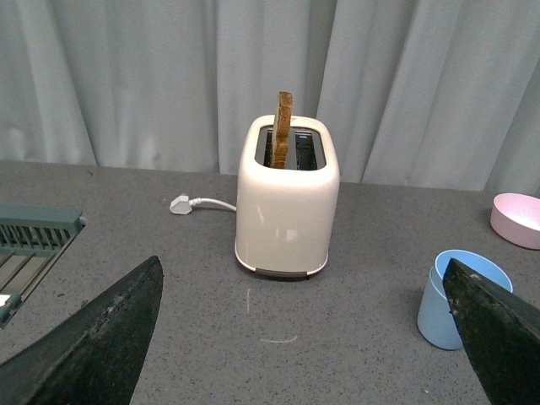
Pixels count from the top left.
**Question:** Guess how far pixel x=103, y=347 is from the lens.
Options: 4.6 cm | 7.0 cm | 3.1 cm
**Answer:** 7.0 cm

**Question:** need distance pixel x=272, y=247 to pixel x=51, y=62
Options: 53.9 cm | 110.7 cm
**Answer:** 53.9 cm

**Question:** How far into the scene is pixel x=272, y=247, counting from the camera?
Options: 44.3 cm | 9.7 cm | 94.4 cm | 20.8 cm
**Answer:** 44.3 cm

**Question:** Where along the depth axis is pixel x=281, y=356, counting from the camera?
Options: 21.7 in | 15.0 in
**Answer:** 15.0 in

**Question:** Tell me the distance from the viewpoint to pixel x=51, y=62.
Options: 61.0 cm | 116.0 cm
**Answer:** 61.0 cm

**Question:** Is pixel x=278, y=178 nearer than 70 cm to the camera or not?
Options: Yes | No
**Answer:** Yes

